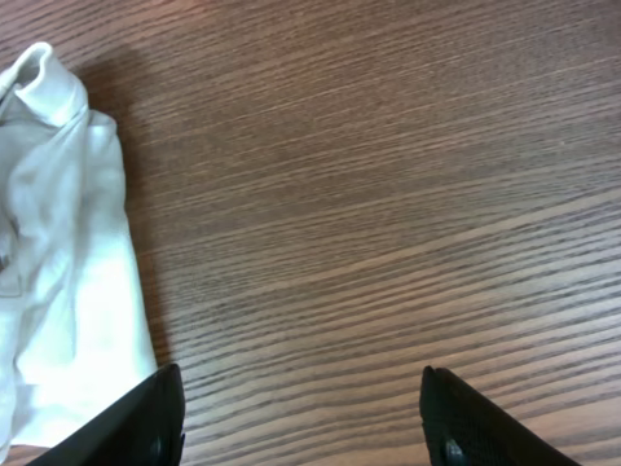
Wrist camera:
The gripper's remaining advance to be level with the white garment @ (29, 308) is 8 cm.
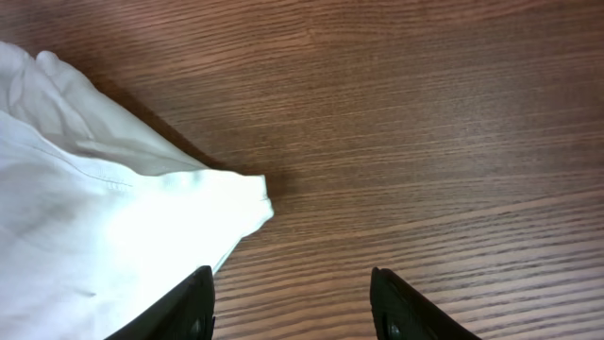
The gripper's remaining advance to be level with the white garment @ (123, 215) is 8 cm.
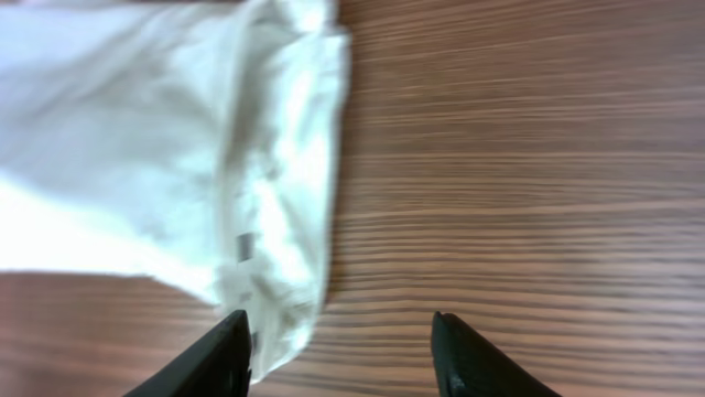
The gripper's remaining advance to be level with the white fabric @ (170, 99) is 14 cm.
